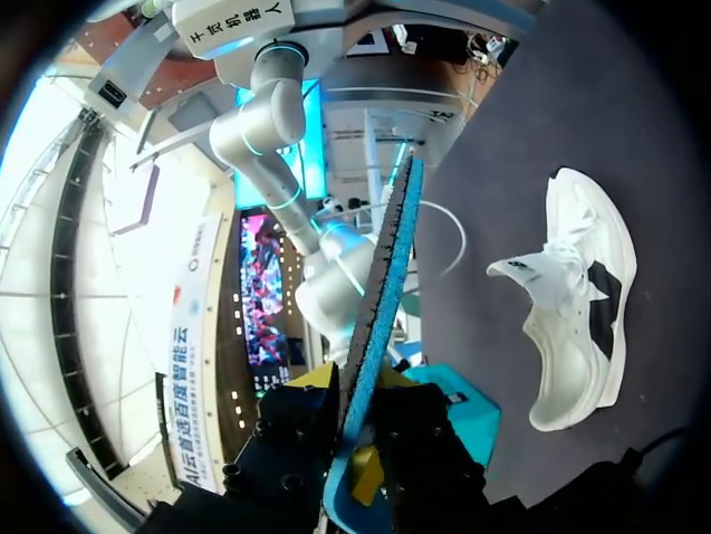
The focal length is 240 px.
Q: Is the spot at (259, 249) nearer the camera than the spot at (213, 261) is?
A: No.
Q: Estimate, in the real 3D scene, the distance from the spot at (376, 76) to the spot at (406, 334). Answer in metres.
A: Around 2.66 m.
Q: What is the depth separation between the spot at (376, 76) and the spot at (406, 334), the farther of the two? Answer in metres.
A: Roughly 1.25 m.
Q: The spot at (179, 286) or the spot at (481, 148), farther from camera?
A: The spot at (179, 286) is deeper.
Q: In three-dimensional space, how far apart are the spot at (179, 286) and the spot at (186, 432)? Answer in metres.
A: About 3.62 m, straight-line.
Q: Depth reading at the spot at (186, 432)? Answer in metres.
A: About 3.48 m.
